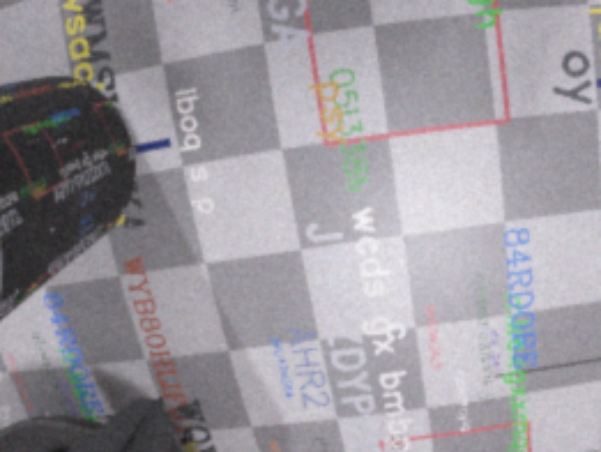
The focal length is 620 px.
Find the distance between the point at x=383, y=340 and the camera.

26.3 cm

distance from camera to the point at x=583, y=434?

26.6 cm

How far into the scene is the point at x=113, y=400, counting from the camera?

29.2 cm

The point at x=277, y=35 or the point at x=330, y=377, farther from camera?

the point at x=330, y=377

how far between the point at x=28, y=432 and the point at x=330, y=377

15.8 cm

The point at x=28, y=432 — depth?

28.3 cm

